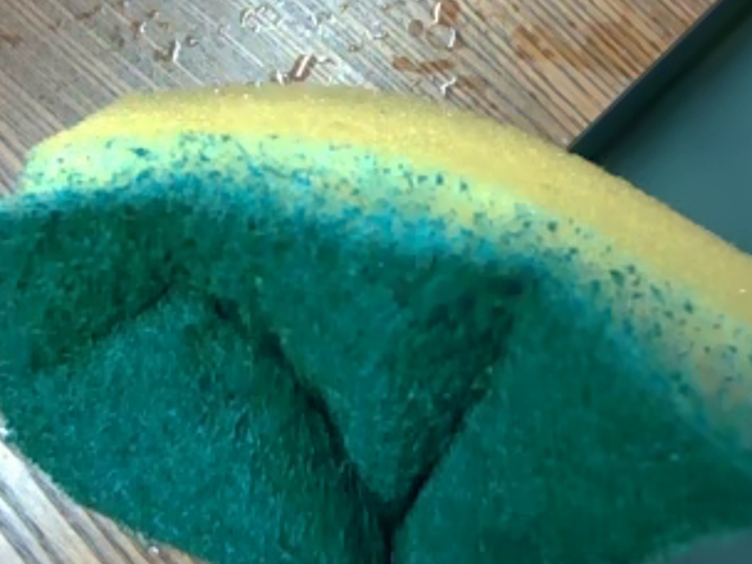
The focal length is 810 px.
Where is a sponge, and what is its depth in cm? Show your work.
Position in the image: (377, 354)
Endpoints: (92, 117), (647, 560)
Span in the image = sqrt((647 - 92)^2 + (560 - 117)^2) = 710 px
Real span: about 5.9 cm
Distance = focal length * real span / span in the image = 810 * 5.9 / 710 = 6.7 cm
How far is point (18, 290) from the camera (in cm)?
7.0
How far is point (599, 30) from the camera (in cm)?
23.8
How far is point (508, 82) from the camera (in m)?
0.24
